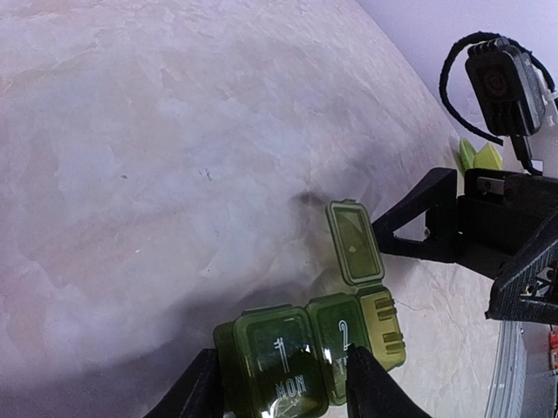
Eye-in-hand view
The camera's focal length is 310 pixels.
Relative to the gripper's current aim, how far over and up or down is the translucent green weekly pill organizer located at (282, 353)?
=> 0.001 m left and 0.009 m up
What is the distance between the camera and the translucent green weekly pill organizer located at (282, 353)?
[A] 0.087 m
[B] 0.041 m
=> [A]
